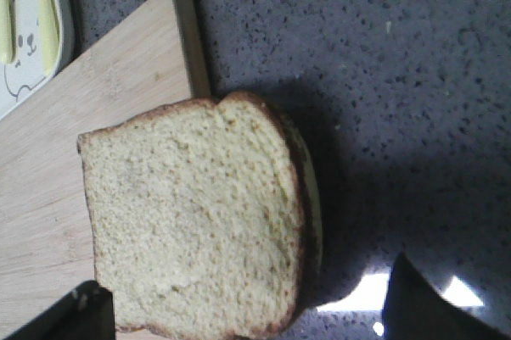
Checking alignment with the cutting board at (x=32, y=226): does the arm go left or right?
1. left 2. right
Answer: 1
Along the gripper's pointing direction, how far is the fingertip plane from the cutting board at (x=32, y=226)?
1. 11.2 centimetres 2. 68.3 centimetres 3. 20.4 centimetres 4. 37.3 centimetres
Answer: 3
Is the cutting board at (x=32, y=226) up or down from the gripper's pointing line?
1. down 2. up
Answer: 1
